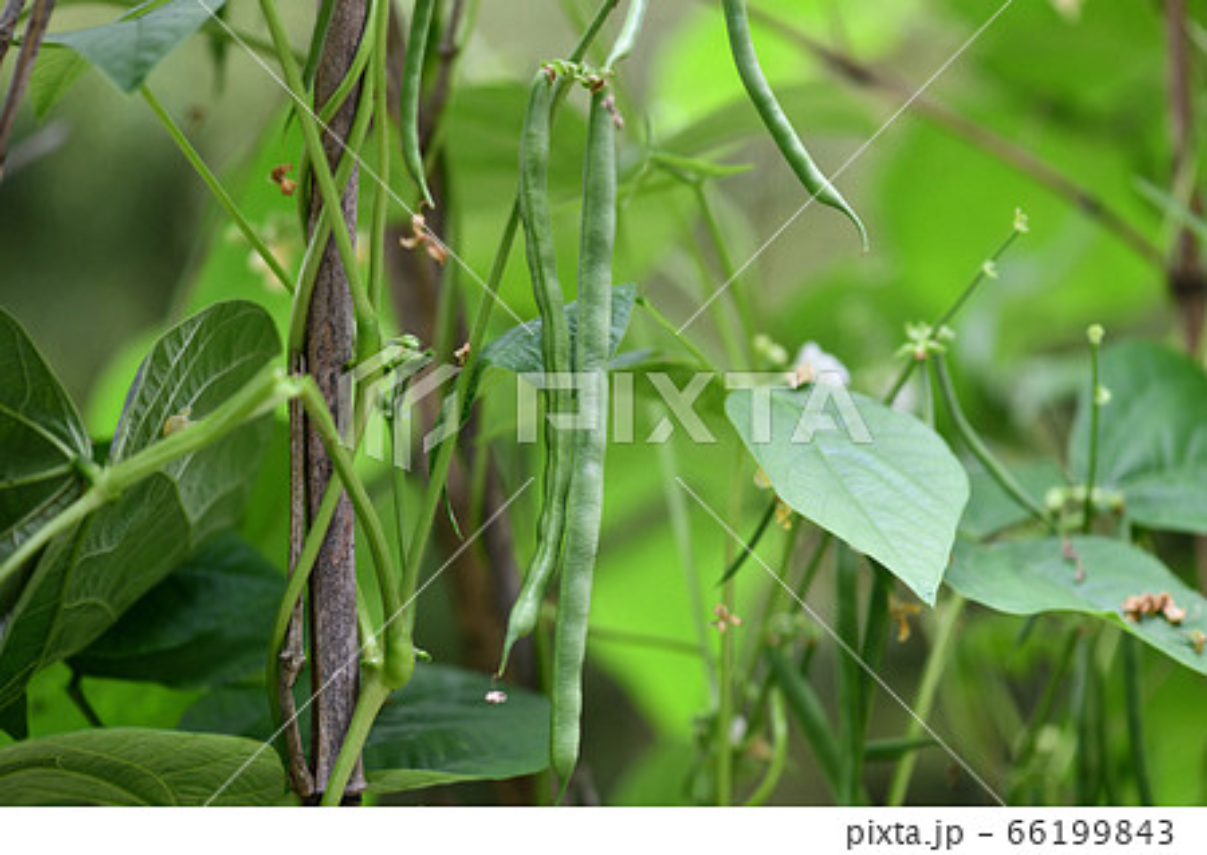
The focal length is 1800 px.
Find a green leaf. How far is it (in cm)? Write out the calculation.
Position in the image: (859, 475)
Edges: (738, 389), (950, 542)
Span in the image = √((950 - 738)² + (542 - 389)²) = 261 px
True span ≈ 6.8 cm
Depth = focal length · true span / span in the image = 1800 · 6.8 / 261 = 46.9 cm
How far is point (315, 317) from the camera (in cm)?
43.4
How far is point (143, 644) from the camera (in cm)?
53.3
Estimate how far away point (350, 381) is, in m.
0.43
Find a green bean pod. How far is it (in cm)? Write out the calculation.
Position in the image: (588, 430)
Edges: (567, 778), (604, 92)
Span in the image = √((604 - 567)² + (778 - 92)²) = 687 px
True span ≈ 16.2 cm
Depth = focal length · true span / span in the image = 1800 · 16.2 / 687 = 42.4 cm
